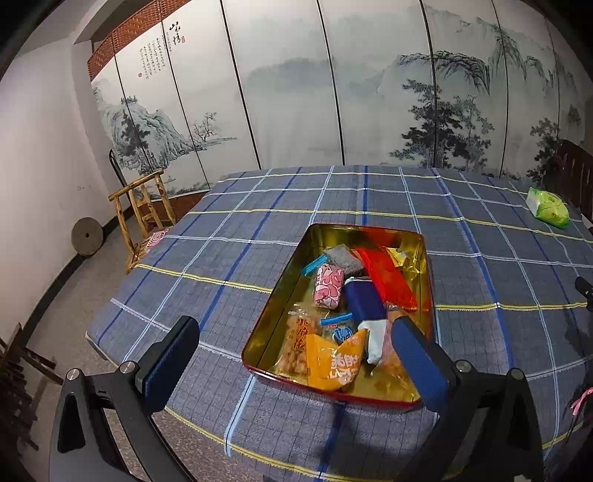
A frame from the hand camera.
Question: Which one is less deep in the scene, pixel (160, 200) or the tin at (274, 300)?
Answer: tin at (274, 300)

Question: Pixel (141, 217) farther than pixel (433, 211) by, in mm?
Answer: 744

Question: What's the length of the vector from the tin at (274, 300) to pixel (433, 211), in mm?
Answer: 380

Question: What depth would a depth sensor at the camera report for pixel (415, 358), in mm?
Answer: 79

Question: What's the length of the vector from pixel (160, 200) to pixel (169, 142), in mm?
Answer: 592

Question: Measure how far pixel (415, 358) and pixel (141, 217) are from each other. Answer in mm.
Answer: 1486

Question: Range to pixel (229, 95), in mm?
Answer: 1033

